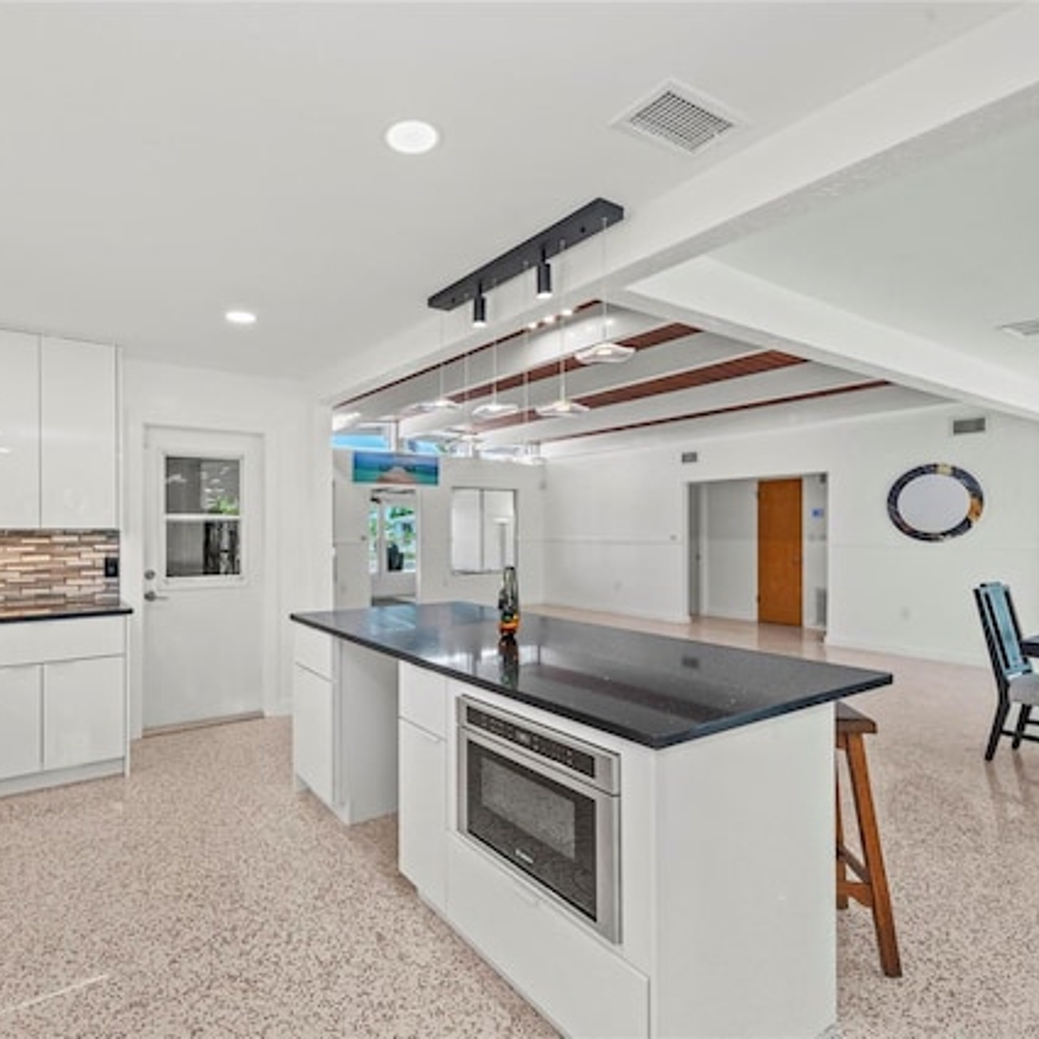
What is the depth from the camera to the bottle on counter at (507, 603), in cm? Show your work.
Edges: (507, 566), (509, 640)
Actual size across the view ≈ 30.2 cm
Size in pixels = √((509 − 507)² + (640 − 566)²) = 74 px
Focal length ≈ 700 px
Distance = focal length × actual size ÷ size in pixels = 700 × 30.2 ÷ 74 = 285.7 cm
